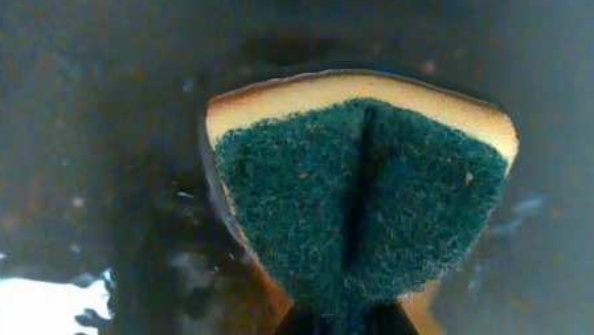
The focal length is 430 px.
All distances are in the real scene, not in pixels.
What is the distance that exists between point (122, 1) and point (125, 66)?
0.012 metres

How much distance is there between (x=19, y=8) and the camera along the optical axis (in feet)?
0.275

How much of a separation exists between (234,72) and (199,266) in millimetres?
41

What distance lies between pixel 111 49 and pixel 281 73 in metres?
0.032

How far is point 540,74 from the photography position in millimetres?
87

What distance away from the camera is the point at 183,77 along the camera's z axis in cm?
8.7

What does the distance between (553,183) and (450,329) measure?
41mm

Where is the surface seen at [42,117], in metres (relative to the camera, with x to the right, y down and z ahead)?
(-0.048, -0.010, 0.087)

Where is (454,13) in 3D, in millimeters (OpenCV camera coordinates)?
(33, -32, 85)

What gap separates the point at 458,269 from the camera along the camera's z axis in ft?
0.310

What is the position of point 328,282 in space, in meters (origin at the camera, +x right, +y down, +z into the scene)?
(0.006, 0.021, 0.079)

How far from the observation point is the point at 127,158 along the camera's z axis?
3.50 inches

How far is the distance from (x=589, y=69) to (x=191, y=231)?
92mm

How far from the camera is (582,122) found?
88mm

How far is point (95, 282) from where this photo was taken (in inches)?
3.67

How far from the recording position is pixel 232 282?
94 millimetres

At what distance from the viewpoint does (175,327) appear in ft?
0.313

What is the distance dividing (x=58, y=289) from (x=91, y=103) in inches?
1.51
